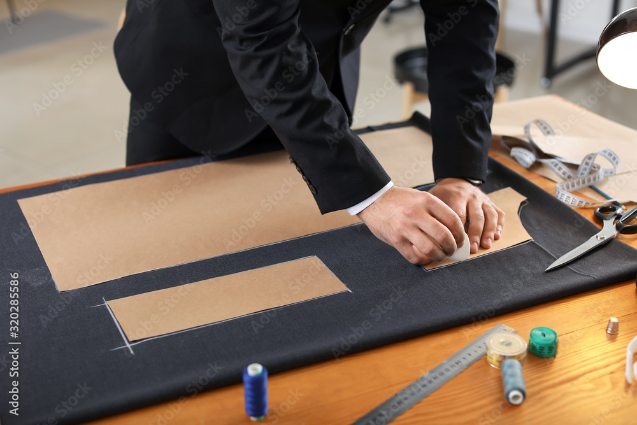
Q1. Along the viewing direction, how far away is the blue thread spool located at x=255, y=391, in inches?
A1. 41.4 inches.

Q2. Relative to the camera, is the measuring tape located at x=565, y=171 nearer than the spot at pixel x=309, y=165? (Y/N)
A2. N.

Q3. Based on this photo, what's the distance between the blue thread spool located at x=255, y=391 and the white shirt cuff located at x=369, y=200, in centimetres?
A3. 39.5 centimetres.

